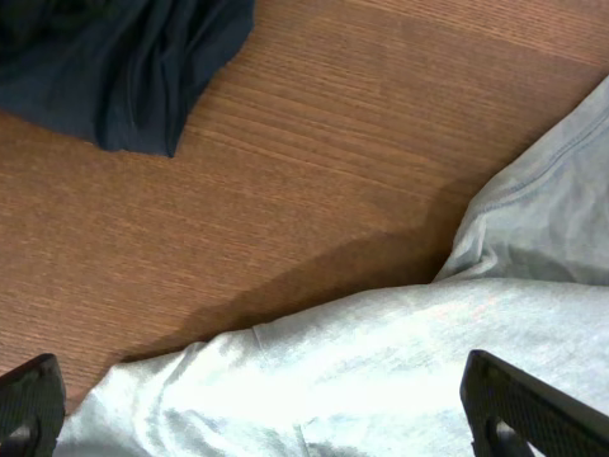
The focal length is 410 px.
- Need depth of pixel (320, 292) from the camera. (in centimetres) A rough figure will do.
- about 23 cm
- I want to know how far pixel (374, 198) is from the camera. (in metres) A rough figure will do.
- about 0.24 m
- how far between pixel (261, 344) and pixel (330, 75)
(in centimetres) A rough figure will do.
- about 16 cm
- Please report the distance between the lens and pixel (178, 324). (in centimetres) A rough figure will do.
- about 21 cm
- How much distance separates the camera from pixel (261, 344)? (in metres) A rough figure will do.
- about 0.21 m
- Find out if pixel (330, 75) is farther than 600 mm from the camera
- no
